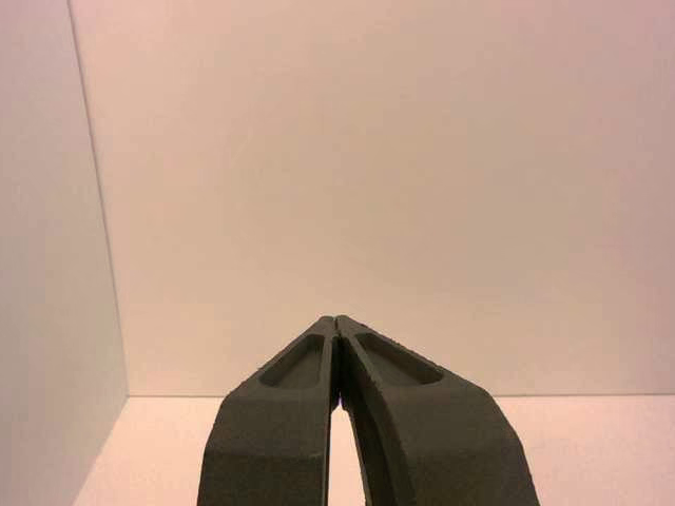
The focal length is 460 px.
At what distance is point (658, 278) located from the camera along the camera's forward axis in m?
0.540

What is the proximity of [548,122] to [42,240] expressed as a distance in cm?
49.0

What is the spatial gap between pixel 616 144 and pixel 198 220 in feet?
1.446

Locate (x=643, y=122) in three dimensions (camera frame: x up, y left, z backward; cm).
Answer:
(13.0, -30.5, -47.4)

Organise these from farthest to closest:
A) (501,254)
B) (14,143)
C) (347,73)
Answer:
(501,254)
(347,73)
(14,143)

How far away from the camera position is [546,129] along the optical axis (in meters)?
0.472

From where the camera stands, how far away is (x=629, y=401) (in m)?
0.583

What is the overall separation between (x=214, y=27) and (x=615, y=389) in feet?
2.056

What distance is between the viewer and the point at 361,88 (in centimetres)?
44.8

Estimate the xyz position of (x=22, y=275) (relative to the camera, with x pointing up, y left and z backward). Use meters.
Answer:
(-0.018, 0.255, -0.350)

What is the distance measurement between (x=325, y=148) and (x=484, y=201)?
17.9cm

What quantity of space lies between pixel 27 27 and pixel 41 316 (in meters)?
0.240

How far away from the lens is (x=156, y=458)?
477 mm

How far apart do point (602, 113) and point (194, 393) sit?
0.559 m

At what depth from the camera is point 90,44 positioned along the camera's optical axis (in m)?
0.421

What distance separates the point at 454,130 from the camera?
1.535ft

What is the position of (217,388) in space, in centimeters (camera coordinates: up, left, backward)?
(-17.3, 15.3, -57.1)

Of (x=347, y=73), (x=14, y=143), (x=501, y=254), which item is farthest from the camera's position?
(x=501, y=254)

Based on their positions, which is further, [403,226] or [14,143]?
[403,226]

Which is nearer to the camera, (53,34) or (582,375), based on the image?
(53,34)

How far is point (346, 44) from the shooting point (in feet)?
1.420

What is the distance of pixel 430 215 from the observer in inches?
19.68

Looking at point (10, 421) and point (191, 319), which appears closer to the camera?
point (10, 421)
